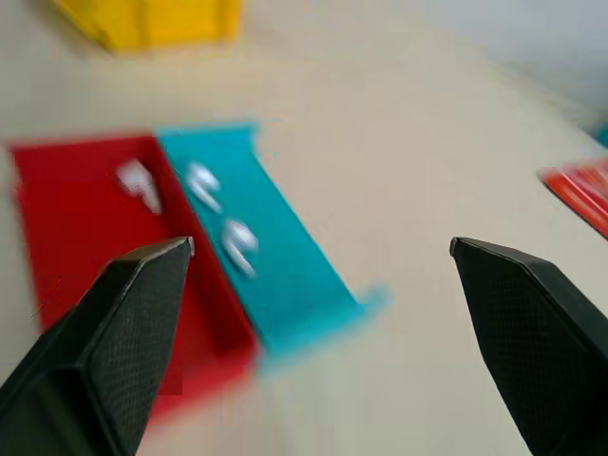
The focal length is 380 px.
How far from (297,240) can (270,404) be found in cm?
10.1

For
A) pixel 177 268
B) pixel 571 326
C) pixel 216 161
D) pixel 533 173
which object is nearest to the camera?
pixel 571 326

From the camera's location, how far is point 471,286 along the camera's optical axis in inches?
3.63

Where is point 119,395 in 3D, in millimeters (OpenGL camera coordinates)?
(-30, -28, -62)

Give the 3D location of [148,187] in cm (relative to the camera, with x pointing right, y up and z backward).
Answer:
(-9.3, 2.5, -22.9)

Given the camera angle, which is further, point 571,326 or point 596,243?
point 596,243

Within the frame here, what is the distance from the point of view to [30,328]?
0.166m

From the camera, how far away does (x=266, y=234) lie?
233mm

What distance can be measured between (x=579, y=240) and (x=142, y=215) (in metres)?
0.373

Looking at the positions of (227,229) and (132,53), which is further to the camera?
(132,53)

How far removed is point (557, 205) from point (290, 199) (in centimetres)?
28.6

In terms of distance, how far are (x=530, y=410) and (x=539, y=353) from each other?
12 millimetres

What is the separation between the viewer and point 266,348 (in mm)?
174

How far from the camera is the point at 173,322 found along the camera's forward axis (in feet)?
0.293

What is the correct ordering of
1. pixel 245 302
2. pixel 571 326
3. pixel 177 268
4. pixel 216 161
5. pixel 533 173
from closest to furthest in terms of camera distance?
pixel 571 326
pixel 177 268
pixel 245 302
pixel 216 161
pixel 533 173

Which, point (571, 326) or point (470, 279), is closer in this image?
point (571, 326)

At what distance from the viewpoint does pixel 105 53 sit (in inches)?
13.02

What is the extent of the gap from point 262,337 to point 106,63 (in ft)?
0.945

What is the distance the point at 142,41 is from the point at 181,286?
329 millimetres

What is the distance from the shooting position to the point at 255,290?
20.0 centimetres

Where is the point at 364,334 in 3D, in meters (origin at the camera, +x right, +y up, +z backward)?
(0.036, -0.058, -0.203)

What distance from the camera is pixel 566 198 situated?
1.251 feet

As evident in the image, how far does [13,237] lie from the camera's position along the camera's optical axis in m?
0.193
